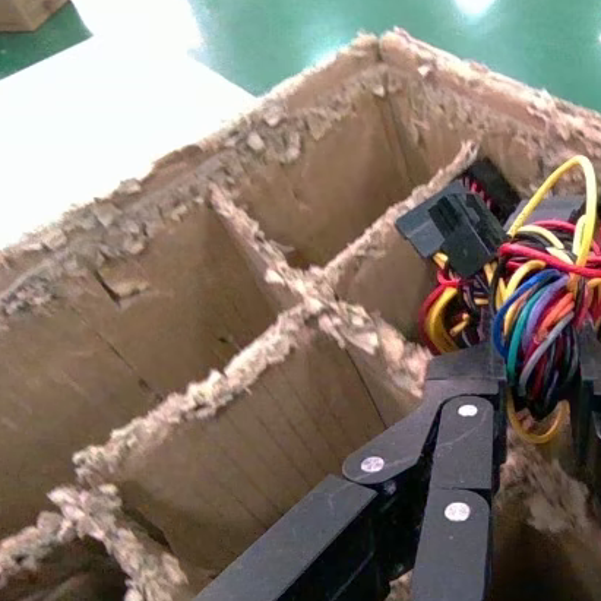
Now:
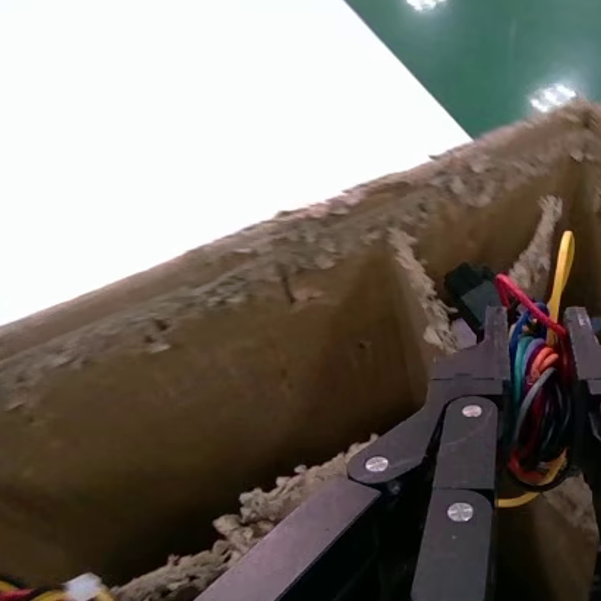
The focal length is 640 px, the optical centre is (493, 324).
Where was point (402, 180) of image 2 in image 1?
[193, 146]
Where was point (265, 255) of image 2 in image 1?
[60, 249]
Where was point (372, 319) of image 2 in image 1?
[221, 307]
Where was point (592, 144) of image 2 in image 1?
[390, 74]
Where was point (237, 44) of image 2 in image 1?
[117, 135]
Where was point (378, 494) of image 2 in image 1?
on the gripper
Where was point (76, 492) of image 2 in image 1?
out of view
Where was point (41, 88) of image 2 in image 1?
out of view
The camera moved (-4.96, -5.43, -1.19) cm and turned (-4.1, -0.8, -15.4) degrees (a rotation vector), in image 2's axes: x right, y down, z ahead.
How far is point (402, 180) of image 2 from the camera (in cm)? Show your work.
Same point in image 1: (193, 146)
Lens distortion: small
Without the rotation = (193, 146) rotated by (4.1, 0.8, 15.4) degrees = (261, 23)
Disparity in y = 23 - 180 = -157 px
Pixels from centre = 23 - 324 = -301 px
Depth = (focal length * move down - pixels from centre * move ahead) / disparity = (640 * (-5.43) - (-301) * (-1.19)) / (-157) = (-3475.2 - 358.19) / (-157) = -3833.39 / (-157) = 24.4 cm
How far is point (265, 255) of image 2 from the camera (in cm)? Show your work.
Same point in image 1: (60, 249)
Lens distortion: small
Without the rotation = (60, 249) rotated by (4.1, 0.8, 15.4) degrees = (107, 91)
Disparity in y = 91 - 255 = -164 px
Pixels from centre = 91 - 324 = -233 px
Depth = (focal length * move down - pixels from centre * move ahead) / disparity = (640 * (-5.43) - (-233) * (-1.19)) / (-164) = (-3475.2 - 277.27) / (-164) = -3752.47 / (-164) = 22.9 cm
